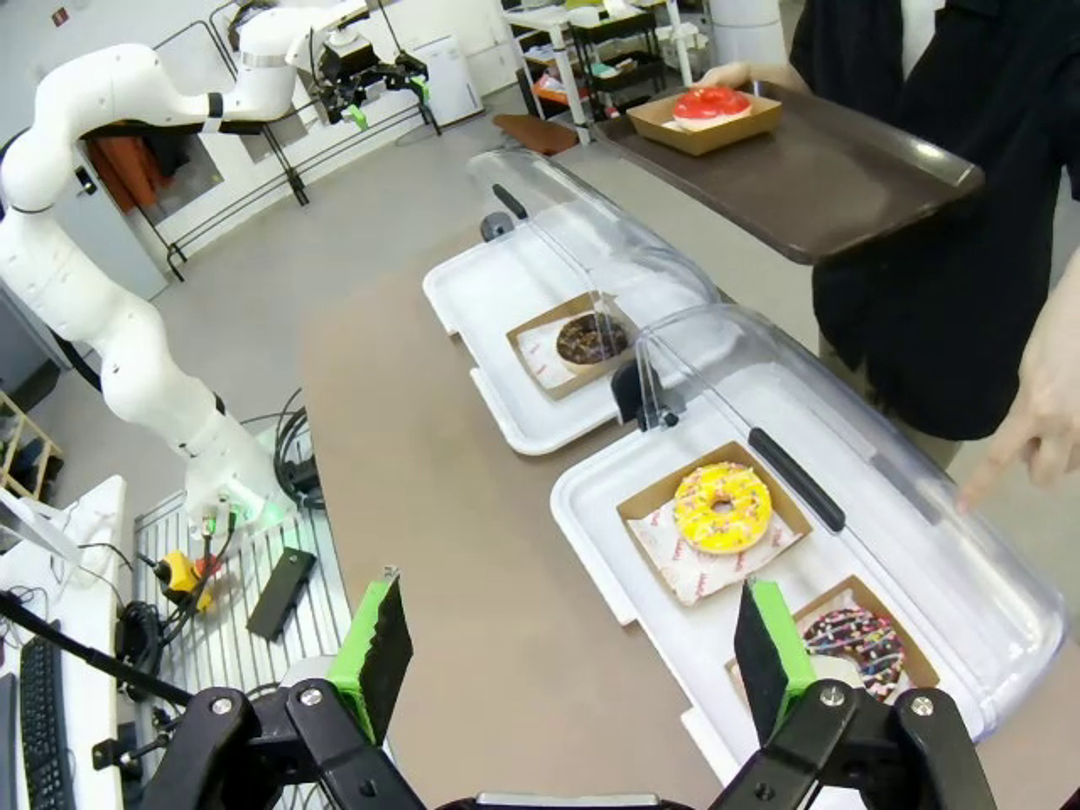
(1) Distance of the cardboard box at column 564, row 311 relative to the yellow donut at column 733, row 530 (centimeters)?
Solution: It's about 40 centimeters.
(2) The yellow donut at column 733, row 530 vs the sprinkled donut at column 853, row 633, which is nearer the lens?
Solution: The closer one is the sprinkled donut.
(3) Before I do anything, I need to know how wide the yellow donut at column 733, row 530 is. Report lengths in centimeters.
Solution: Somewhere near 9 centimeters.
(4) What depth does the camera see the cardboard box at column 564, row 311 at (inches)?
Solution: The depth is 32 inches.
